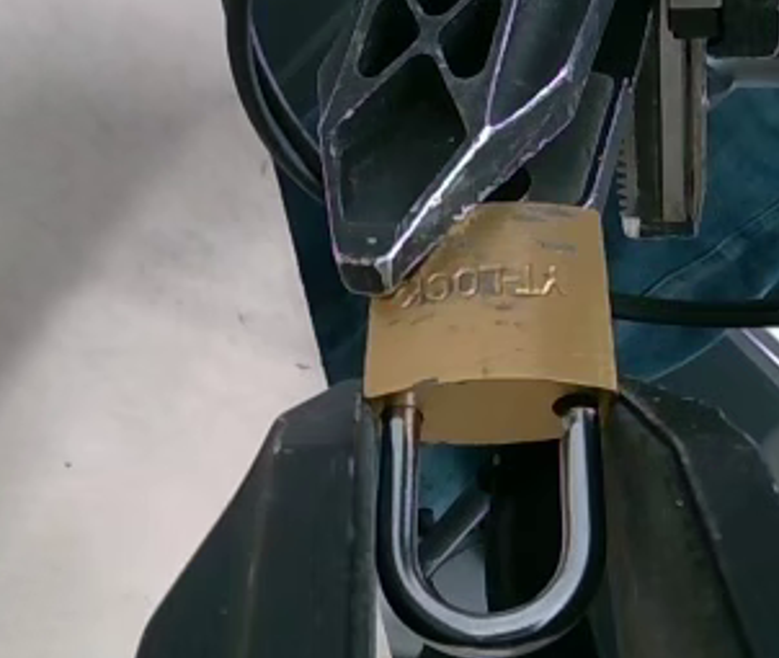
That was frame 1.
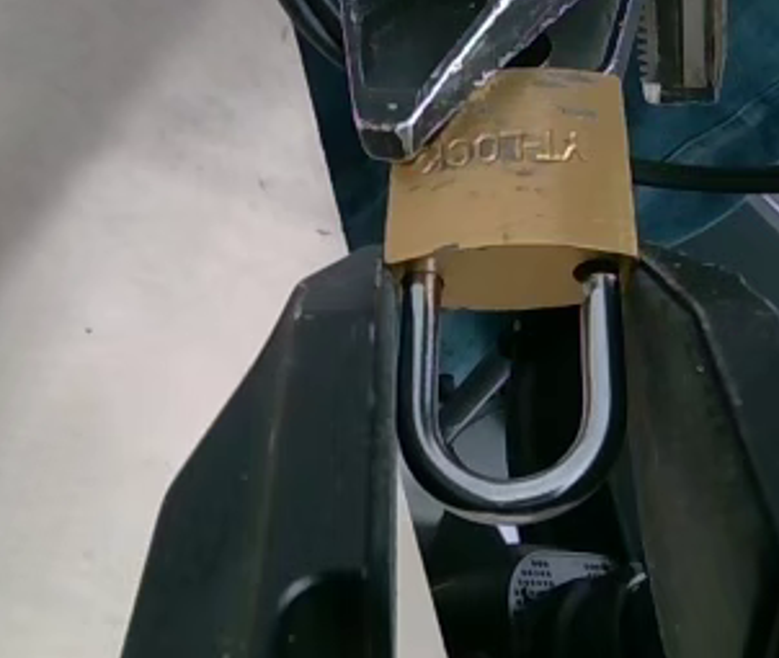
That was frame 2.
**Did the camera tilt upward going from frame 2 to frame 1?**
Yes.

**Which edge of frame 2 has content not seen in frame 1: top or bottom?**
Bottom.

